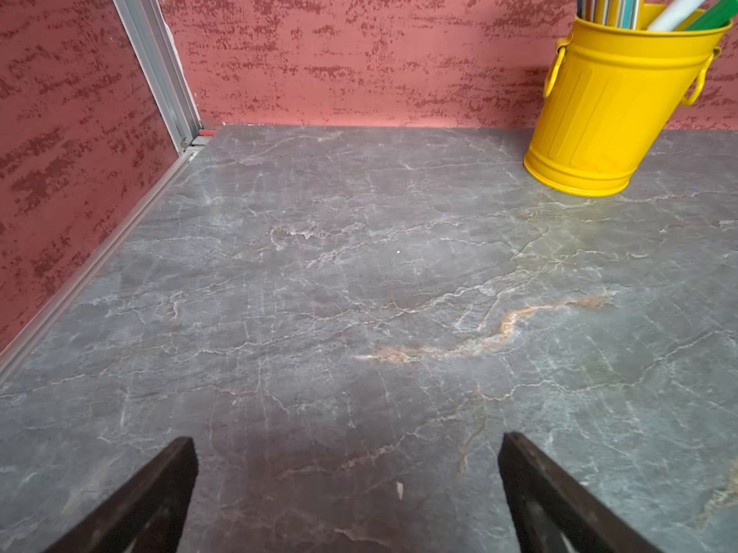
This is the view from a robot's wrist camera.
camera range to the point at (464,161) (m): 0.33
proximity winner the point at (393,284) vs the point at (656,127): point at (393,284)
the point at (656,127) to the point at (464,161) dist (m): 0.15
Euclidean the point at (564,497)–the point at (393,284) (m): 0.16
